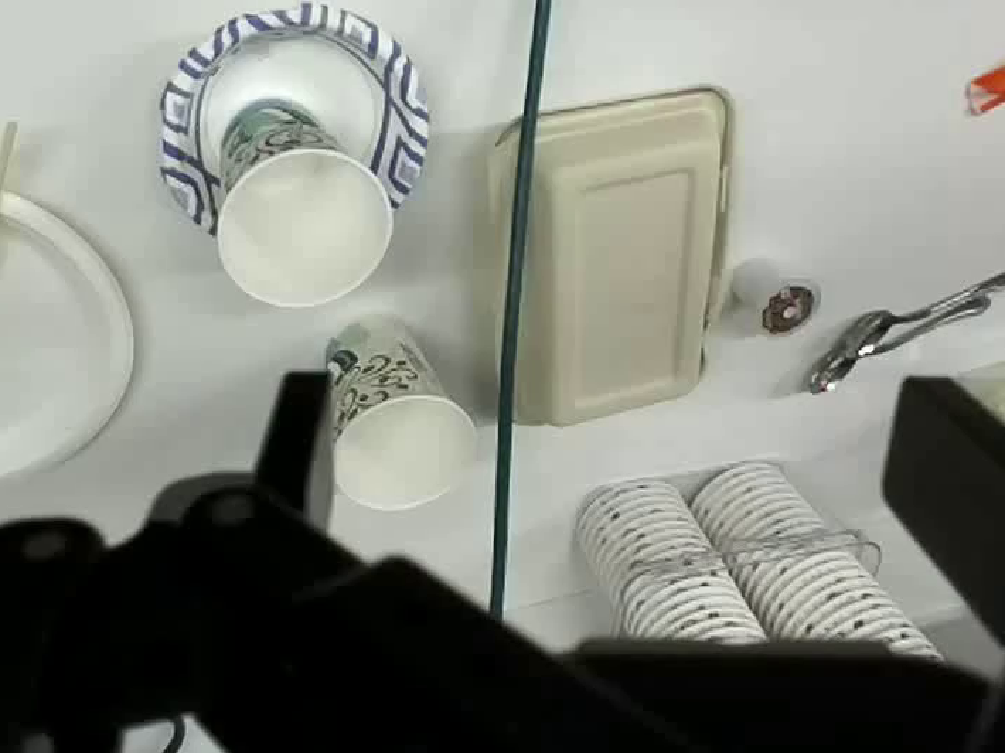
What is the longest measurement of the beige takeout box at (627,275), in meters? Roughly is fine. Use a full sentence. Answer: End to end, the beige takeout box at (627,275) spans about 0.20 meters.
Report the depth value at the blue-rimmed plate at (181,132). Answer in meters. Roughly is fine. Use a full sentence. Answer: The blue-rimmed plate at (181,132) is at a depth of 0.56 meters.
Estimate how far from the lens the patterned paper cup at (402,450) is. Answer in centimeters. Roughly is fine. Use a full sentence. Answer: Measured from the camera, the patterned paper cup at (402,450) is 62 centimeters away.
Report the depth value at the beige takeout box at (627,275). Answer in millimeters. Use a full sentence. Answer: The camera sees the beige takeout box at (627,275) at a depth of 635 millimeters.
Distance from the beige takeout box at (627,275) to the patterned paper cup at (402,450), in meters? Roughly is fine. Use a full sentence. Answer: The patterned paper cup at (402,450) and the beige takeout box at (627,275) sit about 0.17 meters from each other.
